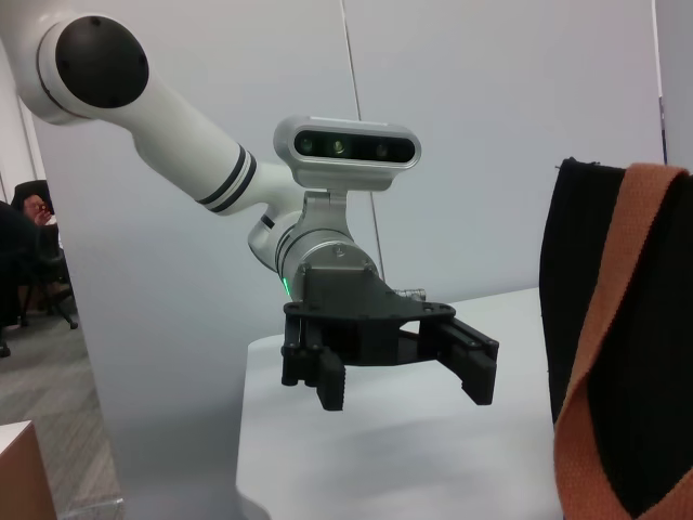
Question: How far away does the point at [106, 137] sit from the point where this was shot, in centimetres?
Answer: 74.9 cm

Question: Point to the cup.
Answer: not in the image

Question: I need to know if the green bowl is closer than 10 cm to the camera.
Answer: no green bowl in view

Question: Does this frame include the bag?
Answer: yes

